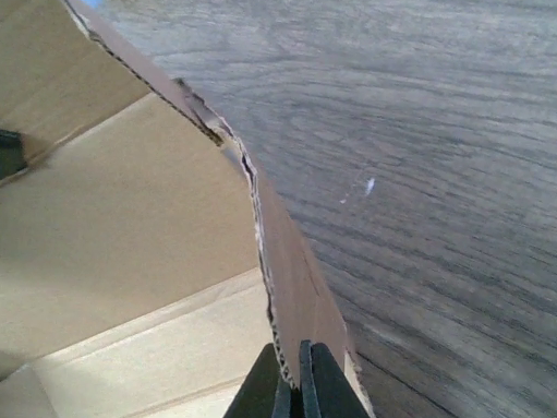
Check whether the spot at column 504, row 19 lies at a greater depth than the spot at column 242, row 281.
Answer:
yes
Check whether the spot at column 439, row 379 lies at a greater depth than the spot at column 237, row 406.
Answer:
yes
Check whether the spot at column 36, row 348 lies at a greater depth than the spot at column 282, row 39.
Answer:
no
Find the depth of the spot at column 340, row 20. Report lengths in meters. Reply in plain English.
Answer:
It's 0.325 m away.
